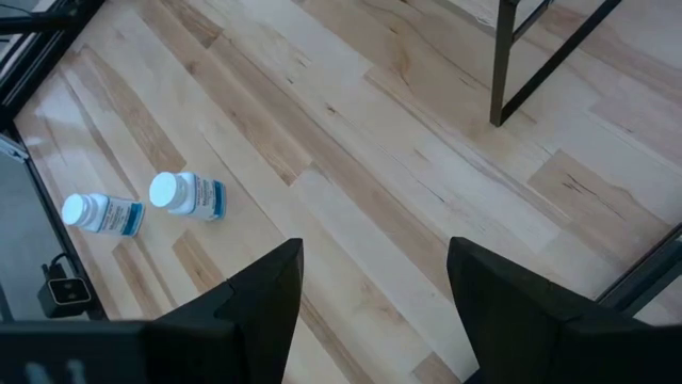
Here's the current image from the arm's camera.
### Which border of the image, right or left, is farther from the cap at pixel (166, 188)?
right

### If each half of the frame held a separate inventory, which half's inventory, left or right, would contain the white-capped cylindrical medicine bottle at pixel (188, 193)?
left

